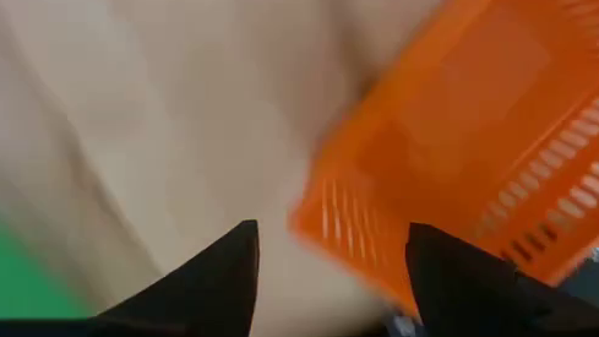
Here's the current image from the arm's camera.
camera to point (65, 146) distance pls
I need it in cm. Reply in plain English. -> Roughly 18.0 cm from the viewpoint.
How much larger is the depth of point (442, 191) than that of point (190, 61), in cm? Reply in plain English. -> Close to 2.9 cm.
What is the distance between point (461, 61) and point (190, 61), measured point to point, in cm? Reply in plain English. -> 11.8 cm or so.
What's the distance between point (65, 146) and point (353, 93), in cm? Reply in plain English. -> That's roughly 13.3 cm.
So how far is point (27, 202) from point (442, 206), in cm? Reply in plain English. -> I get 20.3 cm.
